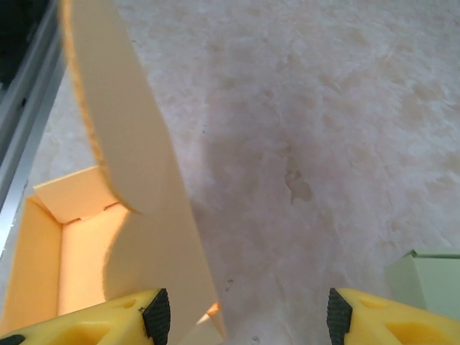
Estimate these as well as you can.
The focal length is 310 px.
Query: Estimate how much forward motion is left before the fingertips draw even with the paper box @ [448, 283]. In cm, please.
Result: 12.4
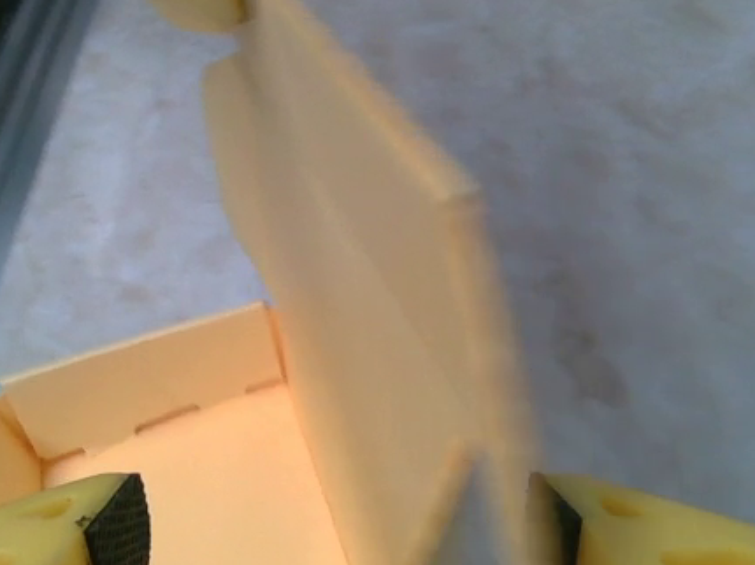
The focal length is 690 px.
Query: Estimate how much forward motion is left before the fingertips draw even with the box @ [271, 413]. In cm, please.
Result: 15.5
